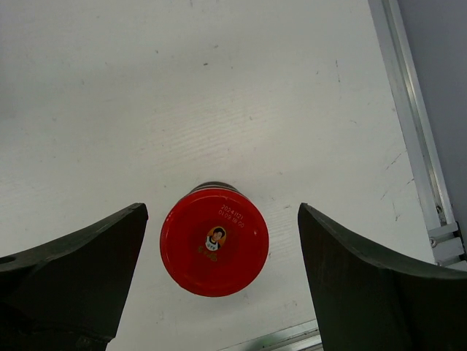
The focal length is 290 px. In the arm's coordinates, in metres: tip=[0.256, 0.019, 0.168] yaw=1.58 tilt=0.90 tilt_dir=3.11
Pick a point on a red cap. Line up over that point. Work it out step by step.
Red cap: pixel (214, 238)
Going straight down, the gripper lands at: (221, 208)
Error right in the image ≈ -0.004 m
Error up in the image ≈ -0.018 m
Image right, in the arm's axes = (cos(yaw), sin(yaw)) = (cos(1.58), sin(1.58)) = (-0.009, 1.000)
Image up, in the arm's axes = (-sin(yaw), cos(yaw)) = (-1.000, -0.009)
Move = error right · image right + error up · image up = -0.004 · (-0.009, 1.000) + (-0.018) · (-1.000, -0.009) = (0.018, -0.004) m
Target = tip + move = (0.256, 0.019) + (0.018, -0.004) = (0.274, 0.015) m
Length of the move = √(0.018² + (-0.004)²) = 0.018 m
Lined up already (within 0.02 m)? 0.018 < 0.02, so yes
